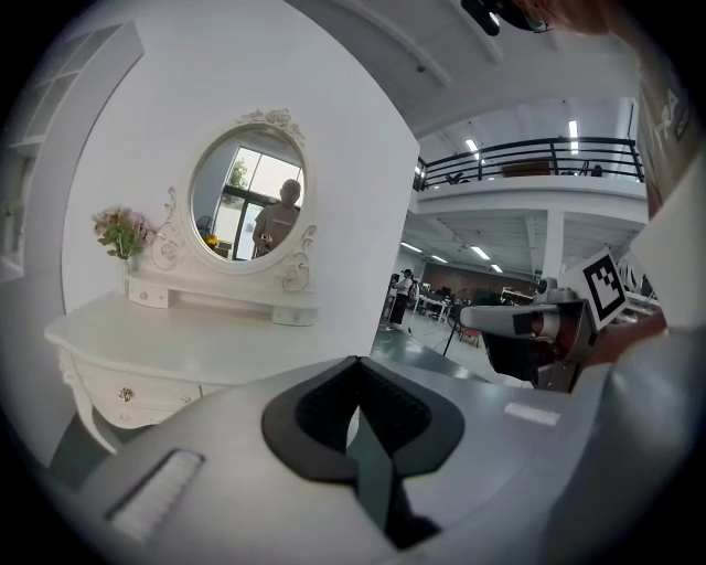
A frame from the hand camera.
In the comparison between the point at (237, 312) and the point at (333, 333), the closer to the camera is the point at (237, 312).
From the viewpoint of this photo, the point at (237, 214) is 564 mm away.
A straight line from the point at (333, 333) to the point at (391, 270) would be 539 mm long.
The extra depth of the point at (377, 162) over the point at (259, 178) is 265 mm.
